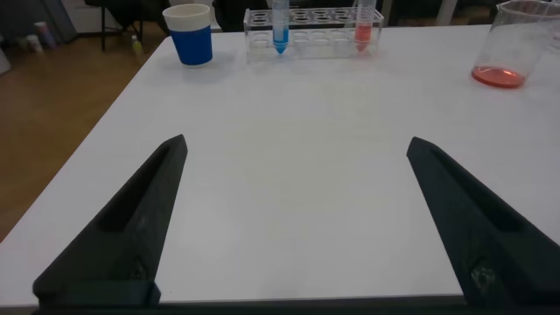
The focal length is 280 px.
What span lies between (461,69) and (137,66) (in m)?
2.313

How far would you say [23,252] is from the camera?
0.245 meters

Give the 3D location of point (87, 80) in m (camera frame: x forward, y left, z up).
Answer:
(2.076, 1.389, 0.567)

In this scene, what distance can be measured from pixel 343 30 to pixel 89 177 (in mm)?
534

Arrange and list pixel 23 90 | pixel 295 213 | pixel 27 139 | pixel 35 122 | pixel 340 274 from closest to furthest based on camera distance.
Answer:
pixel 340 274 → pixel 295 213 → pixel 27 139 → pixel 35 122 → pixel 23 90

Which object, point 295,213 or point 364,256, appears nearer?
point 364,256

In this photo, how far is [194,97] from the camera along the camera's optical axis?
0.430 meters

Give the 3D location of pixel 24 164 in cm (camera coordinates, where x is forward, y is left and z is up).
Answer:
(140.5, 125.7, -3.8)

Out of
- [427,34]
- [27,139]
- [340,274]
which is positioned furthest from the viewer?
[27,139]

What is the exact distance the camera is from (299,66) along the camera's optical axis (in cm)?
49.9

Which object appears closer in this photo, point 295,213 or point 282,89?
point 295,213

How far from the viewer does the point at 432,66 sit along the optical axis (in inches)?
19.13

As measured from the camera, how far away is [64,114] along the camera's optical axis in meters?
1.737

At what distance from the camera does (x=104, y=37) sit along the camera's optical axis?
2.517m

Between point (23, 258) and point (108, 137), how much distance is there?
0.166 metres

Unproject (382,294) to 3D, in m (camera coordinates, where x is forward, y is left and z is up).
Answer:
(0.210, -0.080, -0.103)

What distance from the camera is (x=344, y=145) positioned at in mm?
339

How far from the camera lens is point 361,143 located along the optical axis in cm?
34.2

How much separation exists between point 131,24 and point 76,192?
2863 mm

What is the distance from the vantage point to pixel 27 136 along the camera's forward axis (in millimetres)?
1584

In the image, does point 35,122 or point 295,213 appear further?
point 35,122

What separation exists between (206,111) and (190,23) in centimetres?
16.1

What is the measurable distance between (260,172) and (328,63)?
29.1 cm
